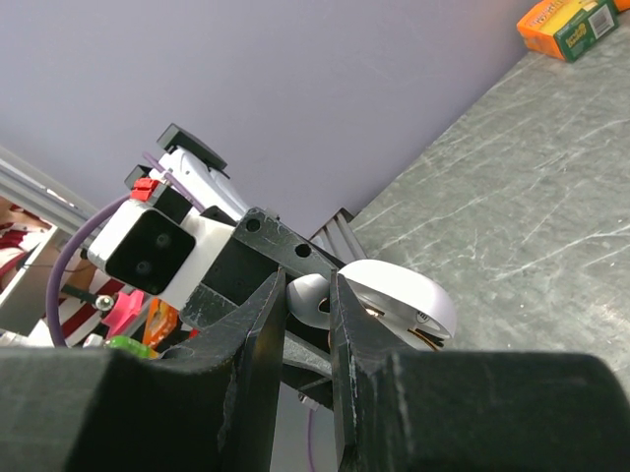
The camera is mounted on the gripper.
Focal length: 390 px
Q: From this vantage point, how far off is the spot at pixel (390, 234)? No need to be exact.
A: approximately 621 millimeters
Q: From this vantage point, how far off is the spot at pixel (361, 60)? No need to be exact.
A: approximately 628 millimeters
Q: From this vantage point, how far off is the spot at pixel (199, 110)? No need to be exact.
A: approximately 615 millimeters
Q: From this vantage point, how far off is the spot at pixel (281, 159)? No need to be exact.
A: approximately 683 millimeters
Q: From this vantage point, how far off is the spot at pixel (537, 380)? No need to be exact.
A: approximately 32 millimeters
Q: From this vantage point, how far off is the spot at pixel (309, 315)? No need to be exact.
A: approximately 146 millimeters
Q: How far is the spot at pixel (361, 60) to the spot at pixel (390, 234)? No need to be exact.
A: approximately 287 millimeters
Q: quick q: the spot at pixel (184, 66) under 230 millimeters from the cam?
A: nope
